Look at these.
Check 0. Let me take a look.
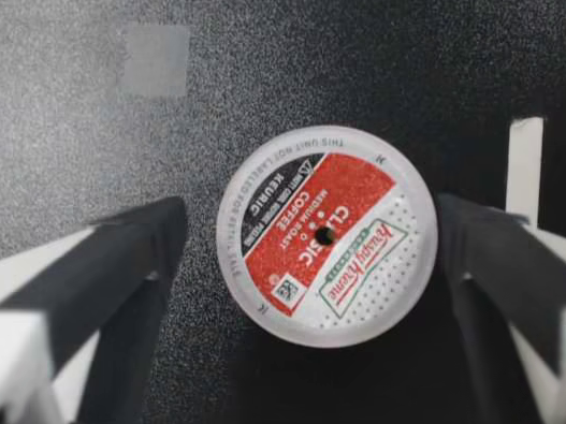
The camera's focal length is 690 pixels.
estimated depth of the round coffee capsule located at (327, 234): 157 mm
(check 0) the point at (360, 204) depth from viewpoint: 155 mm
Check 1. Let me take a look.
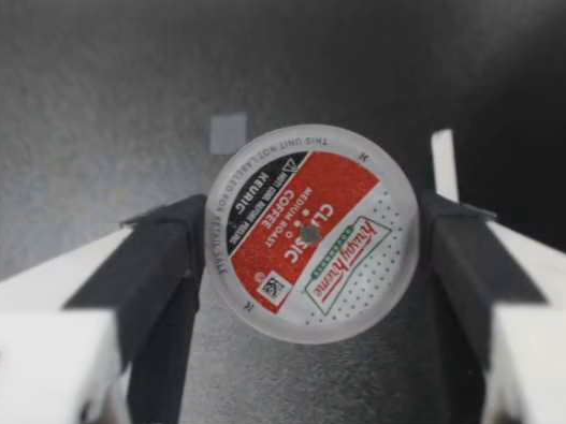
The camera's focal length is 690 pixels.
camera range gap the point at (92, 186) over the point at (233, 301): 232 mm
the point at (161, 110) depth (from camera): 360 mm
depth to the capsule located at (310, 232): 120 mm
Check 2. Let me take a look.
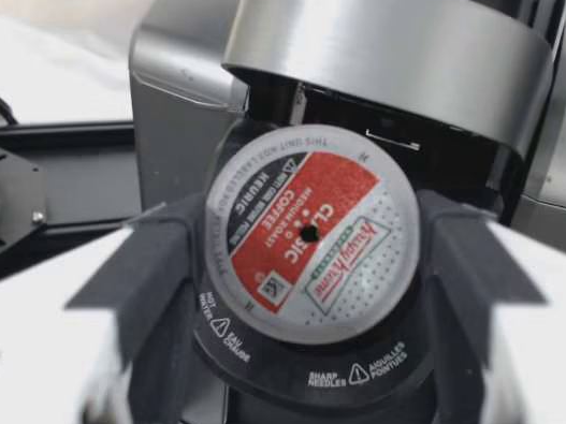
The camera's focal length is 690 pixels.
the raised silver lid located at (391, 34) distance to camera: 167 mm
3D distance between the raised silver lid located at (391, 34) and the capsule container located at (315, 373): 102 mm
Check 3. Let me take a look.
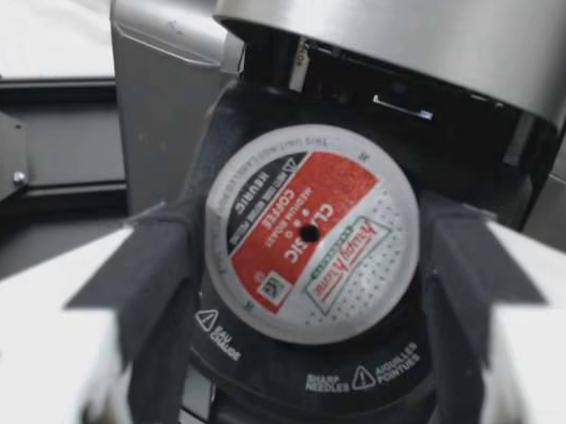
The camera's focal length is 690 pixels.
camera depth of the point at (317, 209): 120 mm
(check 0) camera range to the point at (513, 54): 190 mm
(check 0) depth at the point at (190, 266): 197 mm
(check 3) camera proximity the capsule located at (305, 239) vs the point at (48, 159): the capsule located at (305, 239)
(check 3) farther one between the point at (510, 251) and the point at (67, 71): the point at (67, 71)
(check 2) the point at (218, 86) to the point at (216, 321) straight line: 105 mm
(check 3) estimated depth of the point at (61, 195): 568 mm
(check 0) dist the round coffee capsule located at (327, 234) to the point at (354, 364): 54 mm
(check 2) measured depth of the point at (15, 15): 876 mm
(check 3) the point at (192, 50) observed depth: 248 mm
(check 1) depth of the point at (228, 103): 354 mm
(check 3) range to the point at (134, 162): 301 mm
